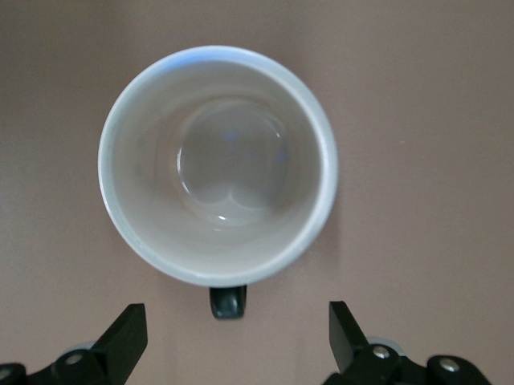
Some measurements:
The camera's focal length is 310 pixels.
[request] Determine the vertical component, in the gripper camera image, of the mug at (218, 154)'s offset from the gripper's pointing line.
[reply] 8 cm up
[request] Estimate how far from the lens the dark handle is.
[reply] 15 cm
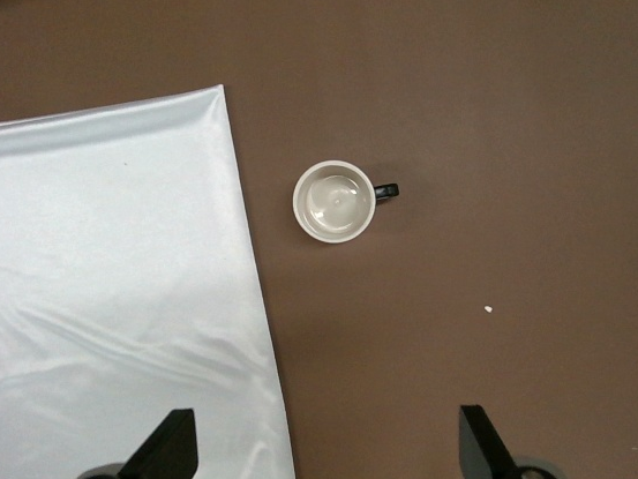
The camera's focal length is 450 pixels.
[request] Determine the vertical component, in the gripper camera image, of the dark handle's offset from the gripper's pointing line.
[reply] 9 cm up
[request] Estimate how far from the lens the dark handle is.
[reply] 54 cm
